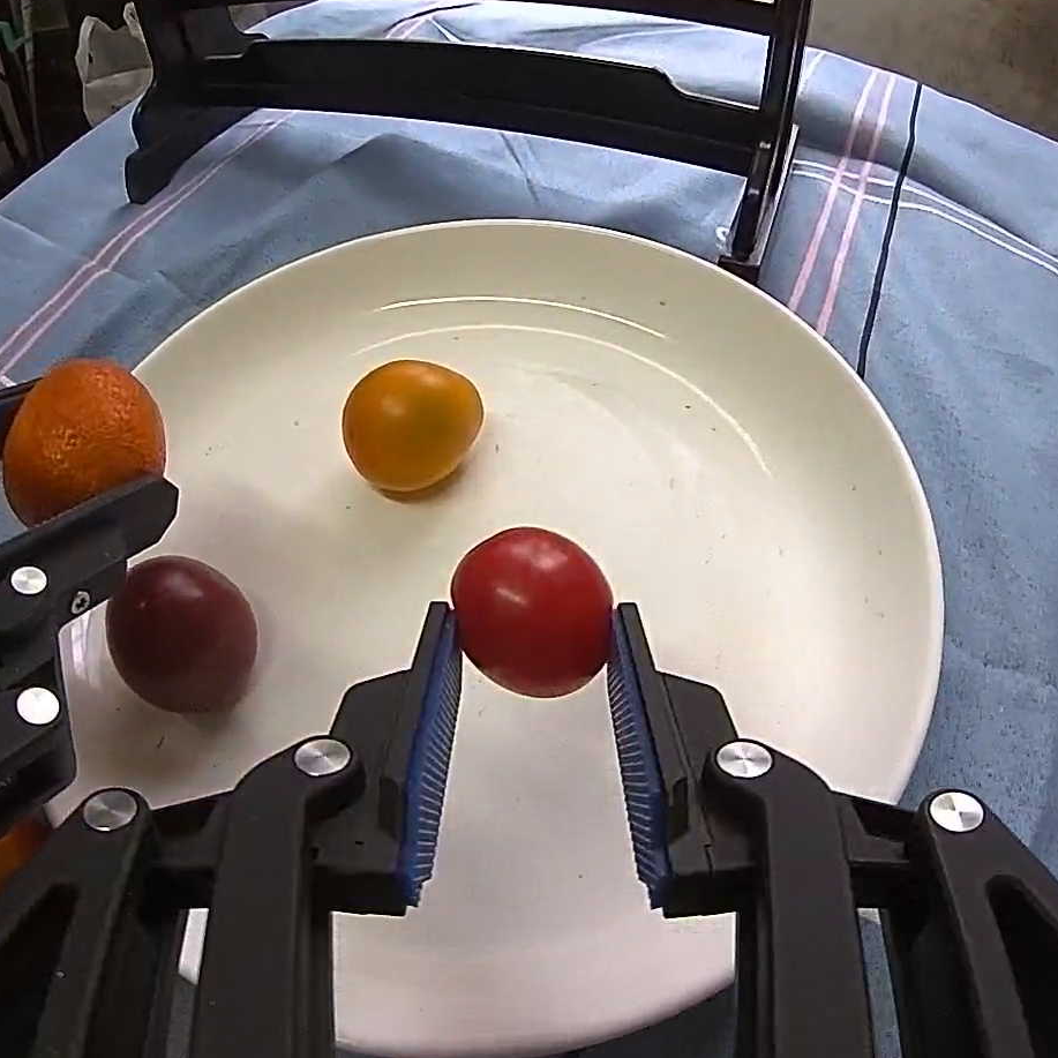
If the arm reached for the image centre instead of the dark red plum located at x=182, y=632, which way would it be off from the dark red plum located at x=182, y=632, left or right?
Right.
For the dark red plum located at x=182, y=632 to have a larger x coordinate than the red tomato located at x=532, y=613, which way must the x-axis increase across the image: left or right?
Left.
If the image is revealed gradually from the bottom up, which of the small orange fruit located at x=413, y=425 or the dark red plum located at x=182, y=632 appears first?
The dark red plum.
